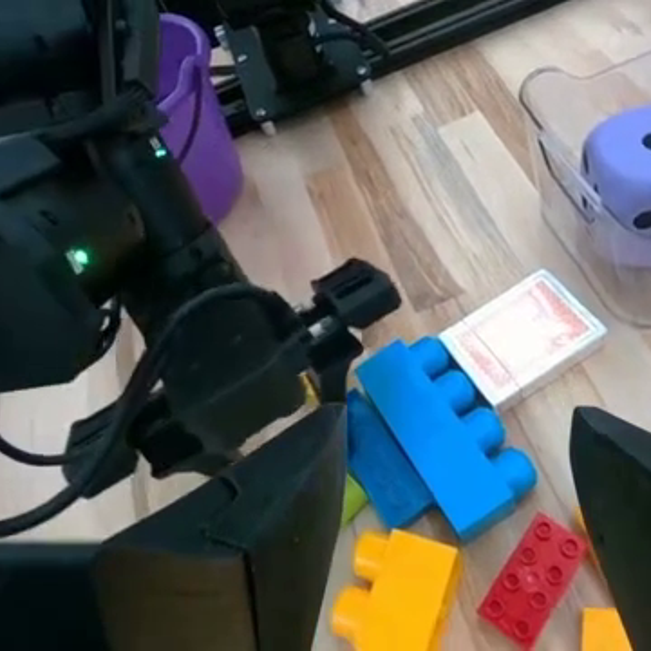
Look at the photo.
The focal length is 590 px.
### Before I do anything, I need to know how wide the long blue block at (480,476) is. In centimetres, please. Tell me briefly.
It's about 5.4 centimeters across.

### How long is the long blue block at (480,476) in reality, in centimetres? Tell me briefly.
Around 13.0 centimeters, longest side.

### What's the actual width across the pink-white card at (532,331), in centimetres? Tell me briefly.
Around 8.9 centimeters, I'd say.

### I want to know how far the long blue block at (480,476) is from the green block at (358,494). In centimetres, please. Tell me briefly.
Roughly 7.6 centimeters.

